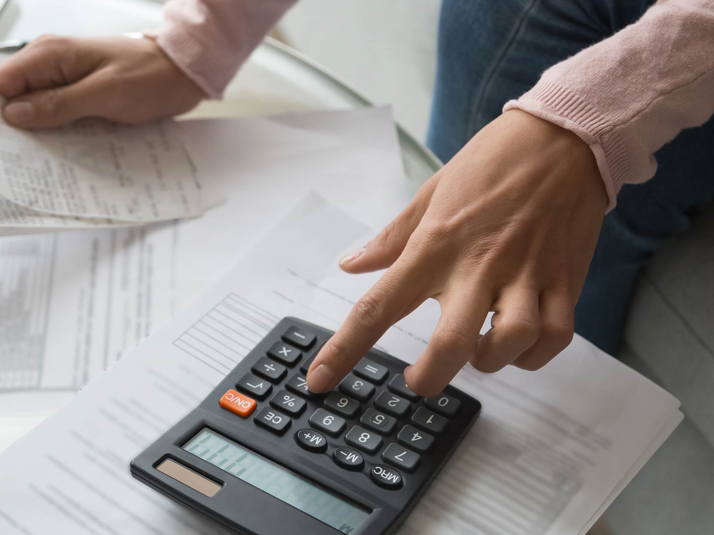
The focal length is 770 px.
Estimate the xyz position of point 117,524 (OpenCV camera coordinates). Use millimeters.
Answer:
(-113, 122, 354)

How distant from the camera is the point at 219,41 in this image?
60cm

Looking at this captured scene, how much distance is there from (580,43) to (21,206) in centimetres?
42

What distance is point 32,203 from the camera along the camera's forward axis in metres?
0.49

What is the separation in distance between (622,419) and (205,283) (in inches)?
10.1

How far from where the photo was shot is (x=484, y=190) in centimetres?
44

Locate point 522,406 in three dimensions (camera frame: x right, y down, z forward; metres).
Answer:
(0.09, 0.08, 0.42)

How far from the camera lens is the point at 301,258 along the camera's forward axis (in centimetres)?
49

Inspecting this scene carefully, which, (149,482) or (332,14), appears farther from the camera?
(332,14)

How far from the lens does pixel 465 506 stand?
0.38 meters

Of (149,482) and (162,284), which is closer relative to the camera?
(149,482)

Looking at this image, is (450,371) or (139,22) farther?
(139,22)

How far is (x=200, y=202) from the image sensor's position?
54 centimetres

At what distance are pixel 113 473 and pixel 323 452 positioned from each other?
11 cm

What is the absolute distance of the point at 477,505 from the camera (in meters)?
0.38

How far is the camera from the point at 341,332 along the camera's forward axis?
40 centimetres

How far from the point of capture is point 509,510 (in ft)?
1.25

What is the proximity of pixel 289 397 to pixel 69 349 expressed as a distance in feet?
0.47

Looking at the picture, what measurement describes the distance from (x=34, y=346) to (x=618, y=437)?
0.33 meters

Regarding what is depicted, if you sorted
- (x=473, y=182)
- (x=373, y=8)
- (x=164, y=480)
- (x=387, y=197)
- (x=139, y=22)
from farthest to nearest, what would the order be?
1. (x=373, y=8)
2. (x=139, y=22)
3. (x=387, y=197)
4. (x=473, y=182)
5. (x=164, y=480)

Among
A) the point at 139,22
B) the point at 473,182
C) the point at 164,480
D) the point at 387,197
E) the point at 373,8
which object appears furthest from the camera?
the point at 373,8

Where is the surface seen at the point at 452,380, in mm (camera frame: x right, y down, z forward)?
(52, 63, 430)

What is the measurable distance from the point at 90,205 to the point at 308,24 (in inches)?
31.3
